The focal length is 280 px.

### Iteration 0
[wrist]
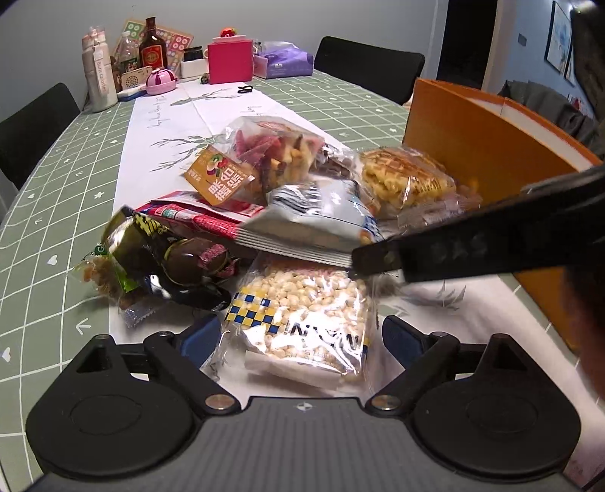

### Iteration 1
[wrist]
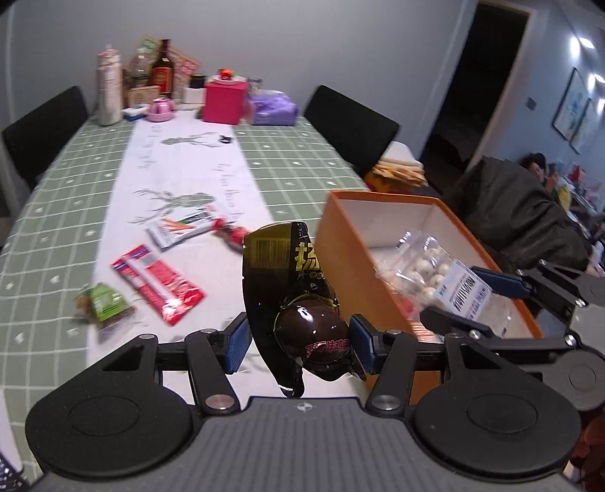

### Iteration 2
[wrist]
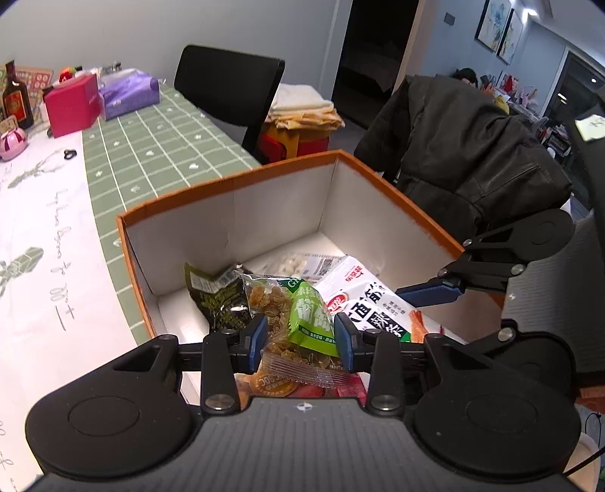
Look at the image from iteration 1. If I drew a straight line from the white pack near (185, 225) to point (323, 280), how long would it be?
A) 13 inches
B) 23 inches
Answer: A)
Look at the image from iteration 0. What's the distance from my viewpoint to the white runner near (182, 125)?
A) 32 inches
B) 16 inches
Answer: B)
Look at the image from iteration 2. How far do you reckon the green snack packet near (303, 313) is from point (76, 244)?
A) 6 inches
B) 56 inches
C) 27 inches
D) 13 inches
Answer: D)
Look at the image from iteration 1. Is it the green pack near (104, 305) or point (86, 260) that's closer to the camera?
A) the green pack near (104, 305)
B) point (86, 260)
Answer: A)
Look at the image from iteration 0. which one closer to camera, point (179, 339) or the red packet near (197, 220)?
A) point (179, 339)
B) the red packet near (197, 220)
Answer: A)
